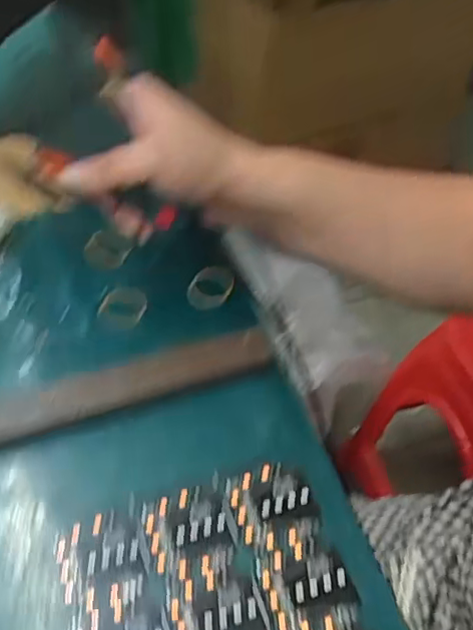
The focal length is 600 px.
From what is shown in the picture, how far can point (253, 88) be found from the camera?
124.4 centimetres

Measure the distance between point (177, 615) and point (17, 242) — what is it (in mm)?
318

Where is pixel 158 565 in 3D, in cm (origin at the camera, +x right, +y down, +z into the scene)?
(-4.5, 14.4, 32.6)

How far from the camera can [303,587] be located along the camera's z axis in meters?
0.320

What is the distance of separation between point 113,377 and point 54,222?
0.171 meters

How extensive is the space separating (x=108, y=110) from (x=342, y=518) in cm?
27.4

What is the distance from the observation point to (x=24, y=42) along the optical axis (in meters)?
0.336

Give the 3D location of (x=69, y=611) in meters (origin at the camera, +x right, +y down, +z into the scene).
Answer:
(-0.093, 0.165, 0.308)

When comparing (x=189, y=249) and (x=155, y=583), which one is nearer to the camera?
(x=155, y=583)

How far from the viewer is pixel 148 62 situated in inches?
46.80

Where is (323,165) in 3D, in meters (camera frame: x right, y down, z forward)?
(0.056, -0.094, 0.420)

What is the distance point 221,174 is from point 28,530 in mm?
246

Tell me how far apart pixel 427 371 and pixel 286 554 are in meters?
0.569

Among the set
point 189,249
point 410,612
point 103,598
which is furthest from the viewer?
point 189,249

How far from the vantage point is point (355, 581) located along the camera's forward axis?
12.70 inches

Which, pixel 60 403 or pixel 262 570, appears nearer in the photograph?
pixel 262 570

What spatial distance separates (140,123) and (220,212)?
0.251 feet

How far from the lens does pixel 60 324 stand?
448mm

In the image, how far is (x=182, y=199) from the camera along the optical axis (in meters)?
0.395

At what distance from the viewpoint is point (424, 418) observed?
1.175 m

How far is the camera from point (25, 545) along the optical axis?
1.094 ft

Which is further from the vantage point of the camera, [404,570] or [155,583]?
[404,570]

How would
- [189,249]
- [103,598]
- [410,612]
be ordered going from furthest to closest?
[189,249] > [410,612] > [103,598]
